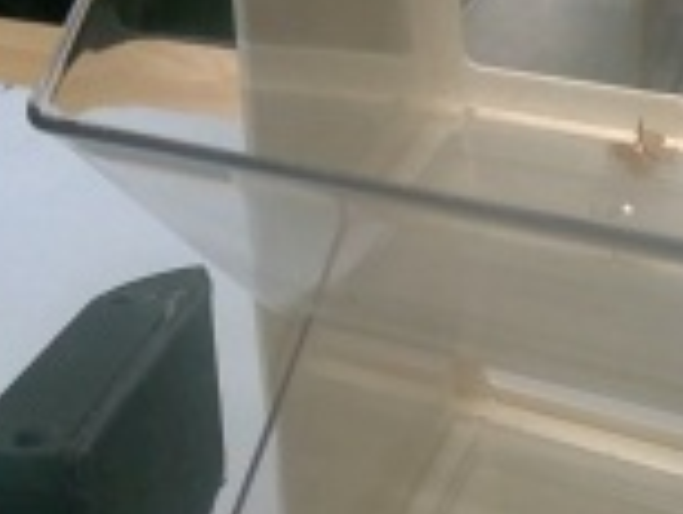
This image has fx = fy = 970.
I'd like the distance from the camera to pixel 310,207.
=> 13.9 cm.
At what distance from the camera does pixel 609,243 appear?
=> 11.5 cm.
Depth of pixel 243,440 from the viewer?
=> 36.6 cm.
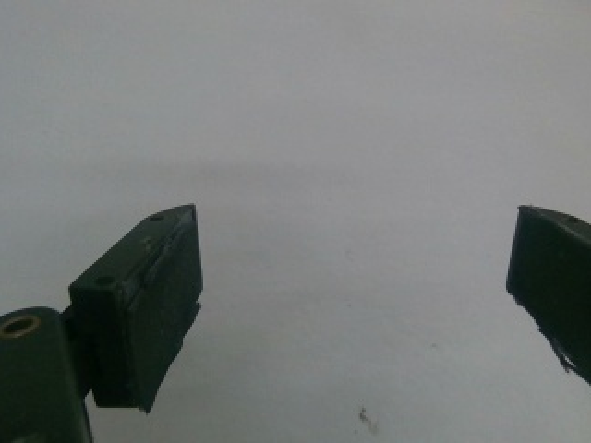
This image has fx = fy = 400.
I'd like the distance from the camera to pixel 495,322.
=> 15.6 cm.
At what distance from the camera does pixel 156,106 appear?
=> 18.5 cm.
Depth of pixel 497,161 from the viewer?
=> 21.1 cm.
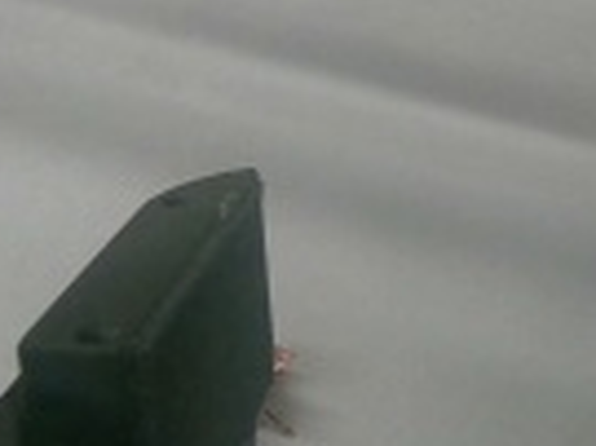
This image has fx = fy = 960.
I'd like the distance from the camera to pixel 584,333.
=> 13.6 cm.
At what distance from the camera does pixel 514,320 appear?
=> 14.0 cm.
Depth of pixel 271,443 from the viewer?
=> 13.9 cm.
